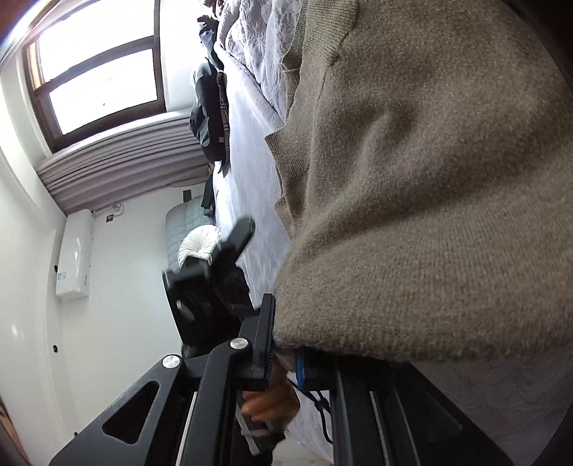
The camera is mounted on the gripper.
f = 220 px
The depth at point (x=131, y=137) is one hundred thirty-eight centimetres.
Looking through the camera, point (x=160, y=299) is about one hundred forty-nine centimetres away.
Along the camera's viewing axis, point (x=452, y=328) is five centimetres out.
The depth of point (x=163, y=115) is one hundred forty-four centimetres.
Of the two, point (x=322, y=340) and point (x=124, y=90), the farther is point (x=124, y=90).
